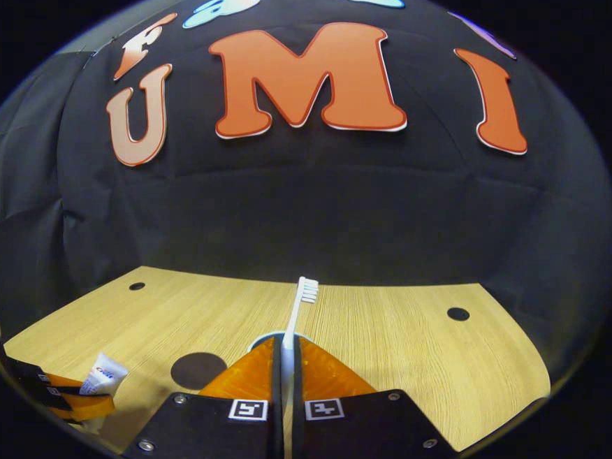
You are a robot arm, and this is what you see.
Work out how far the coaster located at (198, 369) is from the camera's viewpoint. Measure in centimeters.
24.2
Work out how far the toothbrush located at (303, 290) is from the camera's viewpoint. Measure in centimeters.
16.9
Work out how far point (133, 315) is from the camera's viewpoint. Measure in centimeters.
35.4
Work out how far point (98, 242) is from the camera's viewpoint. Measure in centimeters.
59.3
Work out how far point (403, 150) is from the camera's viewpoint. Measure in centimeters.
37.6
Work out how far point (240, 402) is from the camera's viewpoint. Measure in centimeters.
5.9
